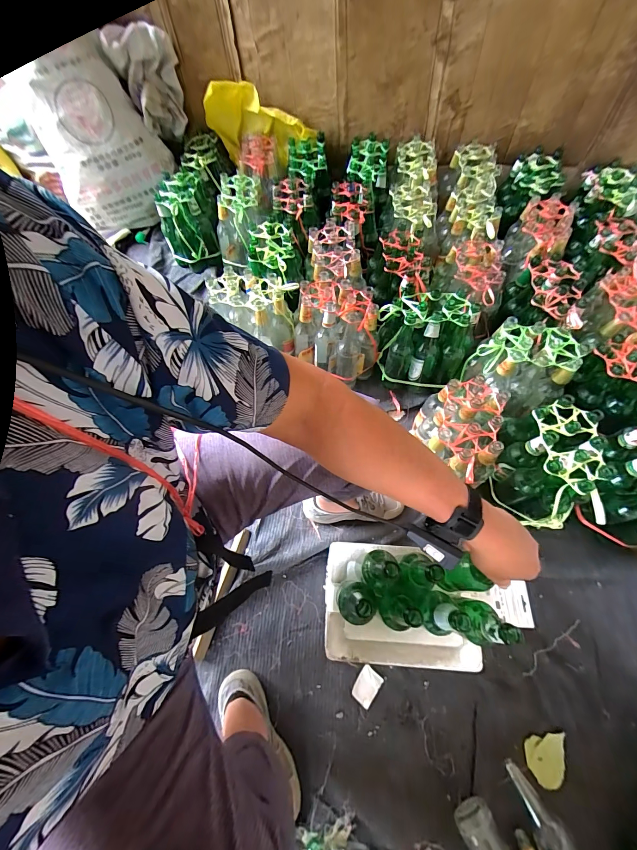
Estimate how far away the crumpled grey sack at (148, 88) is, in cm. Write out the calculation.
Opposite edges: (112, 23), (180, 141)
Actual size ≈ 44.7 cm
Apparent size = √((180 - 112)² + (141 - 23)²) = 136 px
Focal length ≈ 320 px
Distance = focal length · actual size / apparent size = 320 · 44.7 / 136 = 105.2 cm
